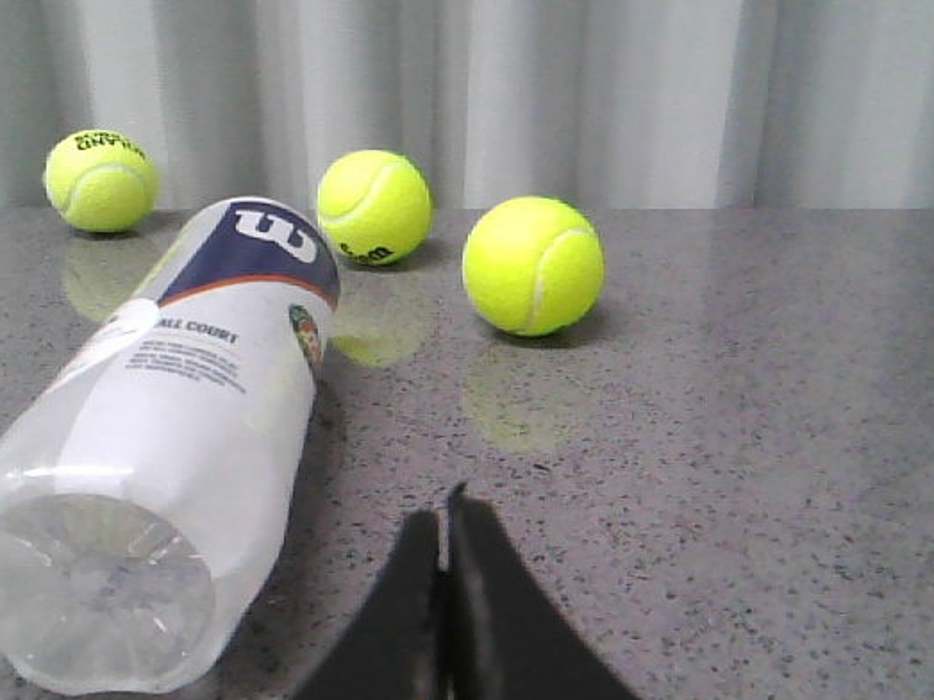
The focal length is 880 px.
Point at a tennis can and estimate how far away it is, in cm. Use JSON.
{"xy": [163, 440], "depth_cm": 20.3}
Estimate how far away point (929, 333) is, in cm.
43.3
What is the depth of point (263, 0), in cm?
61.3
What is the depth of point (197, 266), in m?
0.293
